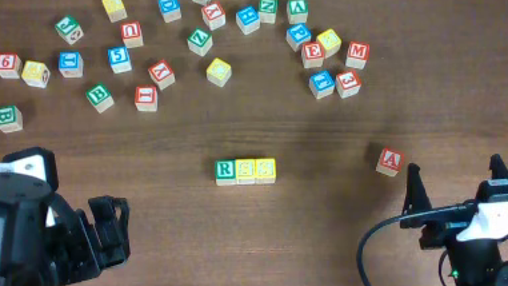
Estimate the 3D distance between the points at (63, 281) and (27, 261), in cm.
11.3
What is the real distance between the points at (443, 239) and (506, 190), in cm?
9.7
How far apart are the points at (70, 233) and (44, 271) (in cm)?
5.4
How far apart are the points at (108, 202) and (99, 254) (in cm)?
4.8
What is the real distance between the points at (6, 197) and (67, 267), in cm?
14.2
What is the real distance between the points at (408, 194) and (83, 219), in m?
0.408
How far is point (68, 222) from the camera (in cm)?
55.6
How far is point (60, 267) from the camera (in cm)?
53.8
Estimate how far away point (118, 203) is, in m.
0.637
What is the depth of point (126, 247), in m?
0.579
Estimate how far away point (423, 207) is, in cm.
70.4
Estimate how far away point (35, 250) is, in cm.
46.7
